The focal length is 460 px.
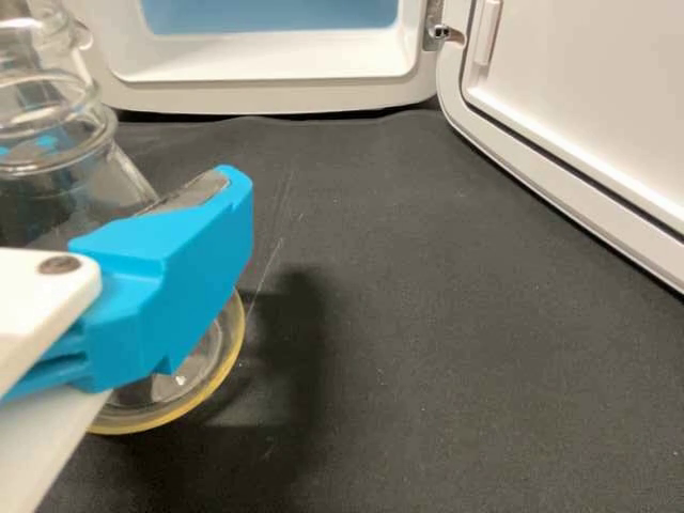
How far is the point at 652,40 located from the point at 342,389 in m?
0.185

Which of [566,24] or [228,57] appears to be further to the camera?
[228,57]

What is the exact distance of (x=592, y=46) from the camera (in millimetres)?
211

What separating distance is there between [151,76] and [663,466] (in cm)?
36.5

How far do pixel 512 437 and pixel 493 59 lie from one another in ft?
0.678

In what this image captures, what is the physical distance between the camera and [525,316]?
205mm

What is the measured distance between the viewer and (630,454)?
0.159 m

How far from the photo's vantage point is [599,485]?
152mm

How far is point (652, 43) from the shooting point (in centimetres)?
18.7

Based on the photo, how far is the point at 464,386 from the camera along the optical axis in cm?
18.0

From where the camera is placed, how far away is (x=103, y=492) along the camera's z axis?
156mm

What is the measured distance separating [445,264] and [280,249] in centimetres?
8.5

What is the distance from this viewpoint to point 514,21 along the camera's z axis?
24.7cm

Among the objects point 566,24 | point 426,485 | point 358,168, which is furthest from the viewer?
point 358,168

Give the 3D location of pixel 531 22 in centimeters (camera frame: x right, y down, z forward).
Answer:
(9.5, -11.7, 23.8)

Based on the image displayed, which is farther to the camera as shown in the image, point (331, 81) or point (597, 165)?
point (331, 81)

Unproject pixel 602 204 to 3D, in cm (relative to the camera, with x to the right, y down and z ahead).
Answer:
(12.6, -2.5, 22.9)

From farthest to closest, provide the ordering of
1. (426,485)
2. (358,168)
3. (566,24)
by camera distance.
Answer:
(358,168)
(566,24)
(426,485)

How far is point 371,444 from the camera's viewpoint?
6.49 inches

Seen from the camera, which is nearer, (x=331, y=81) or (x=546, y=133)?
(x=546, y=133)

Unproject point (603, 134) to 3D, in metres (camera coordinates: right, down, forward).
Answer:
(0.122, -0.057, 0.220)

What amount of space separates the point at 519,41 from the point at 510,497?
217 millimetres
